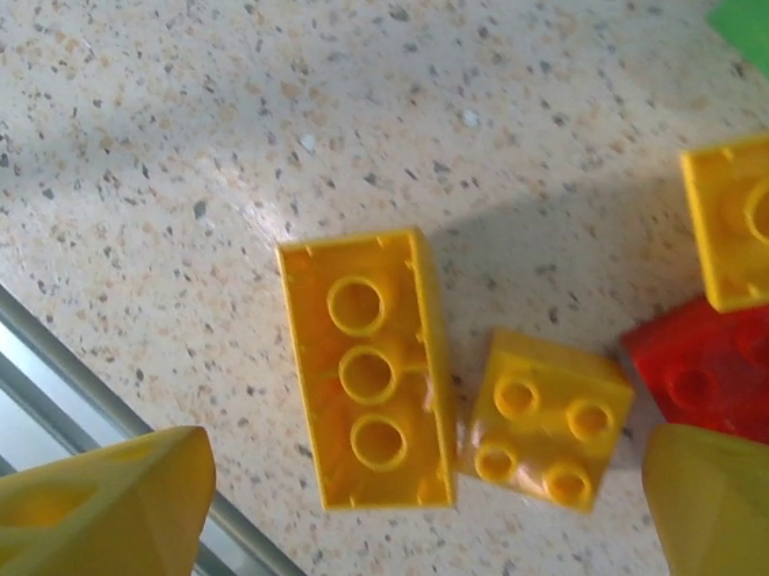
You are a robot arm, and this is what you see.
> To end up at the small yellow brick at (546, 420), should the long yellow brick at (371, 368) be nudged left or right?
right
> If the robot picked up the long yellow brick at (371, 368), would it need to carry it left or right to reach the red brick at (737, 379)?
right
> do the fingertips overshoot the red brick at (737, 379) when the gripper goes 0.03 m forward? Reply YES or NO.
YES
